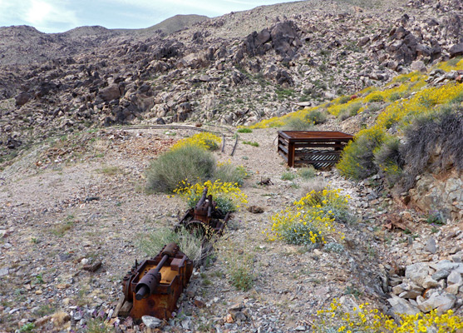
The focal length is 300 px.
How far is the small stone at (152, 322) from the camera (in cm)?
308.4
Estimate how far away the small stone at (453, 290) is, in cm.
366.4
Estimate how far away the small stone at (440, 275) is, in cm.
402.7
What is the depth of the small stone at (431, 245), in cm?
500.8
